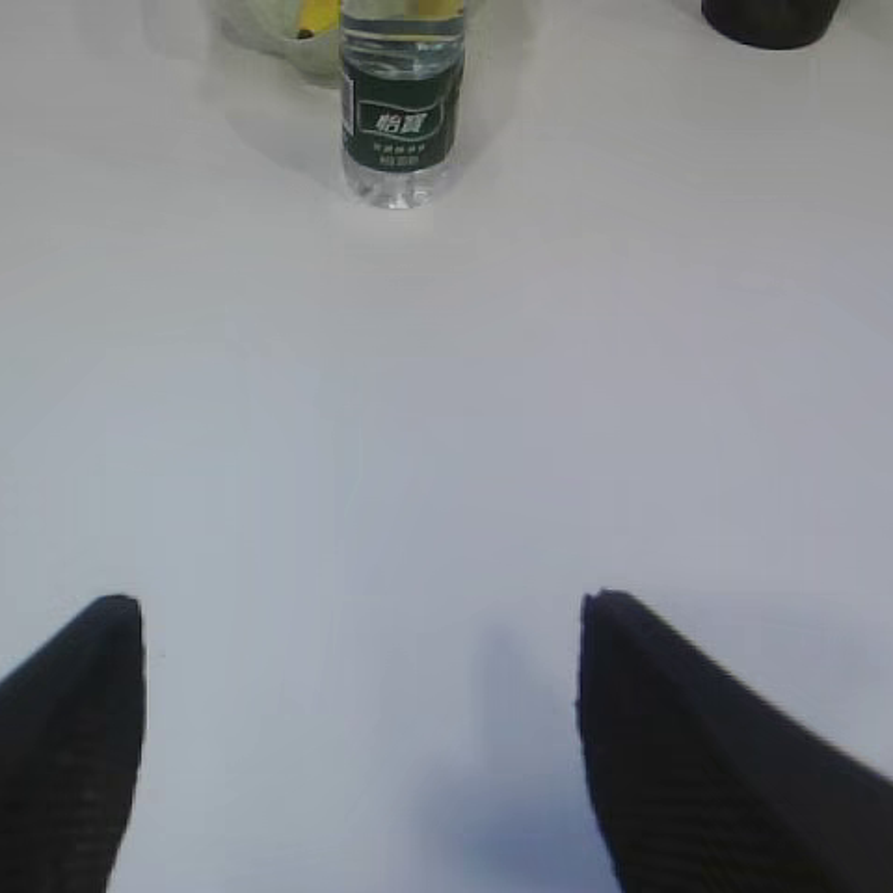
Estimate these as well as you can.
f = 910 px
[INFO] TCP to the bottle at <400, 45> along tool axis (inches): 14
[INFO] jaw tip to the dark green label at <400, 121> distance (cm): 37
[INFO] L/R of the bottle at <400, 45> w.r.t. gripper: right
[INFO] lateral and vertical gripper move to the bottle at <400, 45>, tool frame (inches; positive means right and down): 1, -3
